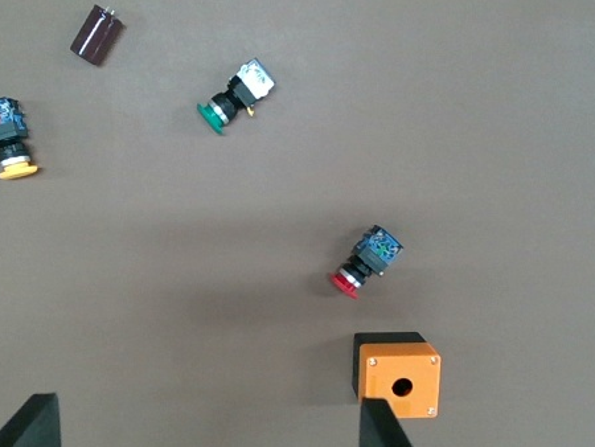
| the orange box at (396, 364) approach depth from the fingertips | 0.353 m |
| the orange box at (396, 364) lateral side relative to the gripper | Right |
